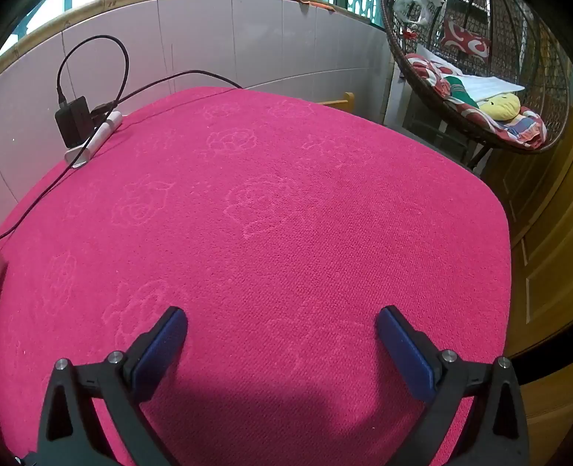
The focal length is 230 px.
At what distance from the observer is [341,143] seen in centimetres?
21.3

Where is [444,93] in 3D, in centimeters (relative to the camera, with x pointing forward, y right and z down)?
(51.4, 52.3, -46.9)

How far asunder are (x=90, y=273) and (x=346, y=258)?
0.589 ft

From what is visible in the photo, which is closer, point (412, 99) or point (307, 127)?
point (307, 127)

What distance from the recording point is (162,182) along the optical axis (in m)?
0.178

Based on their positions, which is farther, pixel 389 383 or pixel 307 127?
pixel 307 127

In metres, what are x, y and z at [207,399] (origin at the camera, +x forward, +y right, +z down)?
(0.082, -0.037, 0.078)

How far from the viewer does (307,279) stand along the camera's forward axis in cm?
12.4

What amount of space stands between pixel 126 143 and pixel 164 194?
0.526 feet

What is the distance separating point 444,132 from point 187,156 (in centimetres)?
181.8

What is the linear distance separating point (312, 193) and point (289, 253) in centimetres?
5.4

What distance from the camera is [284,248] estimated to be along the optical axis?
13.7 centimetres

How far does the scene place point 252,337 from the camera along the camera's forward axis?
0.340 ft

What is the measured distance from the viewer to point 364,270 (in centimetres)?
12.7

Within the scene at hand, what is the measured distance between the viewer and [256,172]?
182mm

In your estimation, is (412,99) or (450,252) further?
(412,99)

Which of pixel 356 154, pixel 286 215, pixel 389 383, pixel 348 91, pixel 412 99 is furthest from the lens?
pixel 412 99

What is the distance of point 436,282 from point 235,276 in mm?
125

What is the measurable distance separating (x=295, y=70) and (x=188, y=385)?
845 mm

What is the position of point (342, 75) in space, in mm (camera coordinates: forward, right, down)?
(886, 270, -758)

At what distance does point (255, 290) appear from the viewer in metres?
0.120

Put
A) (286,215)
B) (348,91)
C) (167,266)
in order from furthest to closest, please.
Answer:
1. (348,91)
2. (286,215)
3. (167,266)

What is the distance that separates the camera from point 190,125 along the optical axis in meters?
0.251
